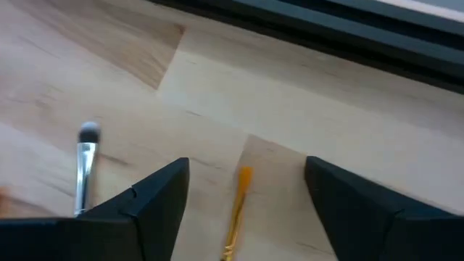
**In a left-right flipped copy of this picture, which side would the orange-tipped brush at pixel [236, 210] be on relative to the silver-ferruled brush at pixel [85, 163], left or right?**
Left.

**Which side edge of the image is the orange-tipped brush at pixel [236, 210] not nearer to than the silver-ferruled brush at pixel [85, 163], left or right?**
Left.

